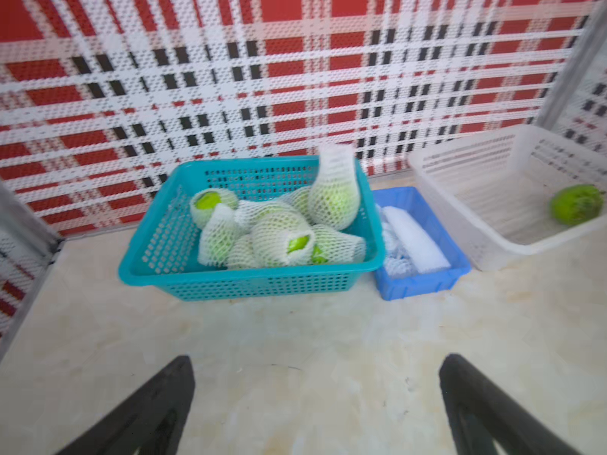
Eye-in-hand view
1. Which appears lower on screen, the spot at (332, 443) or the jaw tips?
the spot at (332, 443)
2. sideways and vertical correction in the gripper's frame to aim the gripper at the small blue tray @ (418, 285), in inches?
right 5.9 and down 6.3
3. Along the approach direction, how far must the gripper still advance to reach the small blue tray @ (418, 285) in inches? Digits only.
9.4
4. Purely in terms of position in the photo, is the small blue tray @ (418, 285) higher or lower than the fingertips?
higher
